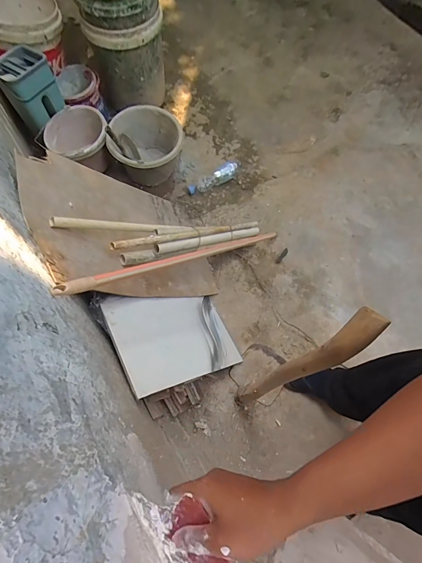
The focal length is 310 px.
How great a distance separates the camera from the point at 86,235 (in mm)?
764

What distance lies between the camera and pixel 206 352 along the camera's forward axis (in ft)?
3.159

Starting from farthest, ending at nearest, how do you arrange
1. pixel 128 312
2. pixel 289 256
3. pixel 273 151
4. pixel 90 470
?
1. pixel 273 151
2. pixel 289 256
3. pixel 128 312
4. pixel 90 470

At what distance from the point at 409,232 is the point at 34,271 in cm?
146.7

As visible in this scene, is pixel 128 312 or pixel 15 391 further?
pixel 128 312

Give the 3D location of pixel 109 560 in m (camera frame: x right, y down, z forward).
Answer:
(-0.091, 0.250, 0.269)

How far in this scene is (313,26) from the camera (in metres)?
1.917

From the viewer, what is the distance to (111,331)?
72.4cm

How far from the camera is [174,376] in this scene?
789mm

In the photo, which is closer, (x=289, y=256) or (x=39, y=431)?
(x=39, y=431)

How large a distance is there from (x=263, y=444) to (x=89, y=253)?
2.694ft

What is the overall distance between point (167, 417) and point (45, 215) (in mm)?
645

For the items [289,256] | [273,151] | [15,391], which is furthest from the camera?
[273,151]

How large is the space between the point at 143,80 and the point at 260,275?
40.33 inches

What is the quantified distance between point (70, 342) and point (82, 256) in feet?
0.937

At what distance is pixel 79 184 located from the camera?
84.6cm

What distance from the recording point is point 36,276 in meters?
0.496

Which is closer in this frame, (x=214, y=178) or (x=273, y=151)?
(x=214, y=178)

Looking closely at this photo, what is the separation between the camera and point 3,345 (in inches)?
11.59

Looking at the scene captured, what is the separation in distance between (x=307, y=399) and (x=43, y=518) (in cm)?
100.0

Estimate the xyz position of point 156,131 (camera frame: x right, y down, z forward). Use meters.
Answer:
(-0.243, -0.664, 1.403)

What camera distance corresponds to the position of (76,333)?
53.4 cm

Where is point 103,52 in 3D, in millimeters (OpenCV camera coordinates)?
(-448, -949, 1315)
